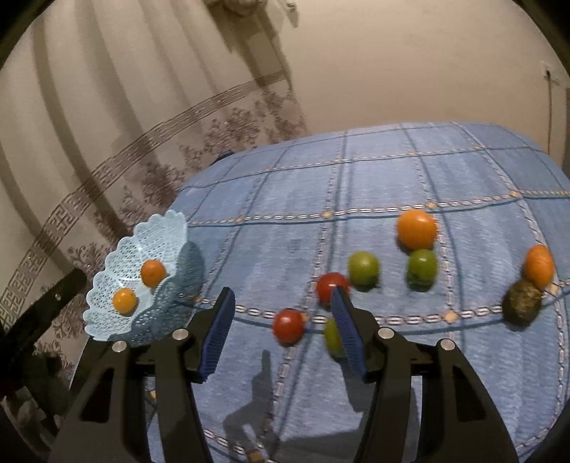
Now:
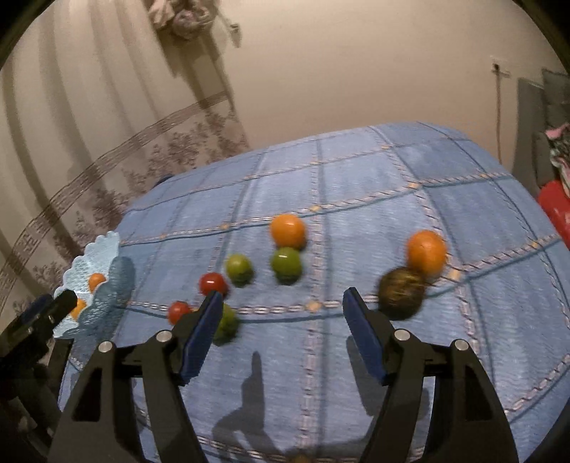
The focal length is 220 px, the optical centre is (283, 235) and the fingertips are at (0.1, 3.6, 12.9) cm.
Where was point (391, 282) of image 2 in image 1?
[523, 294]
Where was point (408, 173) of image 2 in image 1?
[508, 180]
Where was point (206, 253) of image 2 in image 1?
[307, 244]
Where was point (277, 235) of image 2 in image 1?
[409, 233]
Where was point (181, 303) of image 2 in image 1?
[292, 311]
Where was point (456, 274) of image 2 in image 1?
[554, 289]
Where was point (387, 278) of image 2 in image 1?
[515, 290]
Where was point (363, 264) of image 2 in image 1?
[487, 272]
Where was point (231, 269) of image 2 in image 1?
[355, 269]
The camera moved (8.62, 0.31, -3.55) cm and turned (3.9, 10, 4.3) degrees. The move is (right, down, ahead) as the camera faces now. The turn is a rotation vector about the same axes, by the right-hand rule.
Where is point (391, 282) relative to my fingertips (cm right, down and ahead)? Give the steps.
Match in image 1: (523, 294)
Lens distortion: too large to triangulate
Estimated depth ≈ 14.6 cm
Right of the camera ≈ 8.1 cm
Down from the camera ≈ 3.5 cm
From the fingertips = (right, down, depth) − fingertips = (8.1, 3.5, 14.6) − (0.1, 3.6, 12.9) = (8.0, -0.1, 1.7) cm
If I closed now, would that point be between the fingertips? no
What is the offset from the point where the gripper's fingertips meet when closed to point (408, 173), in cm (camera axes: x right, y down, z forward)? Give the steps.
Match in image 1: (508, 180)
Lens distortion: too large to triangulate
Estimated depth ≈ 25.1 cm
Right of the camera ≈ 16.8 cm
Down from the camera ≈ -8.2 cm
From the fingertips = (right, down, depth) − fingertips = (16.8, -8.2, 25.1) − (0.1, 3.6, 12.9) = (16.7, -11.8, 12.2) cm
If I closed now, would that point be between the fingertips? no
